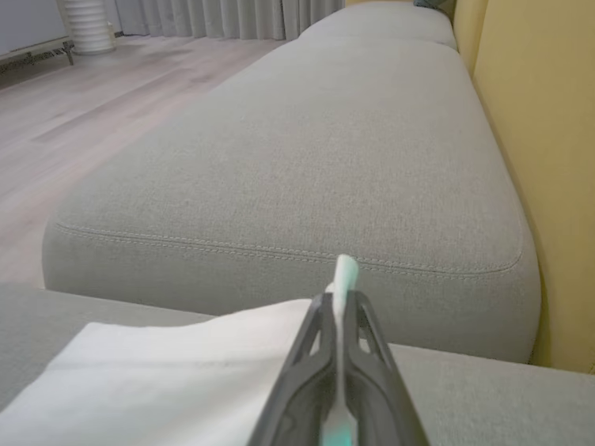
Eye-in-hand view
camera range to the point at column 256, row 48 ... 311.3 cm
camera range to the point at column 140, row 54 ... 305.4 cm
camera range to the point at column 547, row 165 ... 43.9 cm
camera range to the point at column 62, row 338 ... 25.0 cm
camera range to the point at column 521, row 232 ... 39.0 cm
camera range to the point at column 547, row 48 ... 51.9 cm
